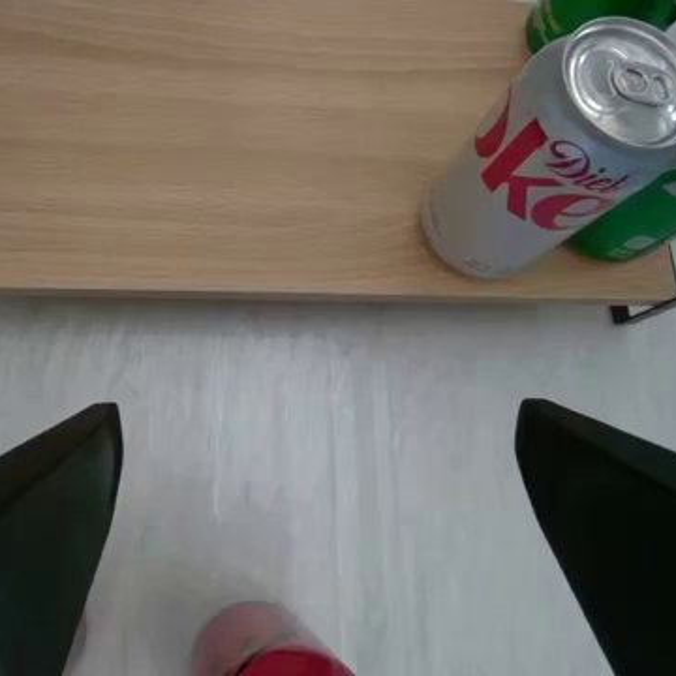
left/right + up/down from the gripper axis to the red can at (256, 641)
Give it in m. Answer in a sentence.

In the gripper's own frame, pointing the fingers straight at the red can at (256, 641) calls for a shift of 0.012m left and 0.128m down.

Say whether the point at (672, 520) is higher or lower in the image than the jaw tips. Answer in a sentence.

The point at (672, 520) is lower in the image.

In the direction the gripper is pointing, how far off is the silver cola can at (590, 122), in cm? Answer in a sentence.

For the fingertips to be even with the silver cola can at (590, 122), the arm must advance 12.5cm.

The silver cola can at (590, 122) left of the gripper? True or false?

False

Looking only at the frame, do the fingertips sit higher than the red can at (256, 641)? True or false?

True.

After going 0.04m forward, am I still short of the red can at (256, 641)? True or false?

True

